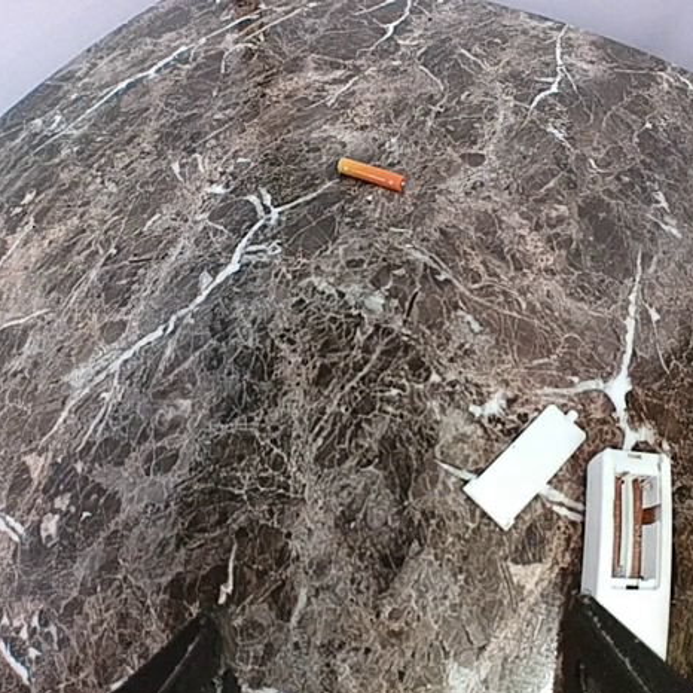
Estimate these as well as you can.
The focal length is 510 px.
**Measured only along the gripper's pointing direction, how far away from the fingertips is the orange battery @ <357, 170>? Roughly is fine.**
It's 10 in.

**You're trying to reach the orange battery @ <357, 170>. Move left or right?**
Confirmed: left.

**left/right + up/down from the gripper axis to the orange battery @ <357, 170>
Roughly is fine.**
It's 1 in to the left and 3 in up in the gripper's frame.

